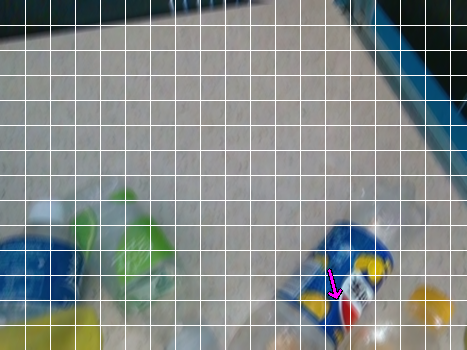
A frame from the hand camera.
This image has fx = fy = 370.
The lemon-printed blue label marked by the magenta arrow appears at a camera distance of 9.8 inches.
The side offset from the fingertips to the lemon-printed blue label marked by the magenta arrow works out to 1.5 inches right.
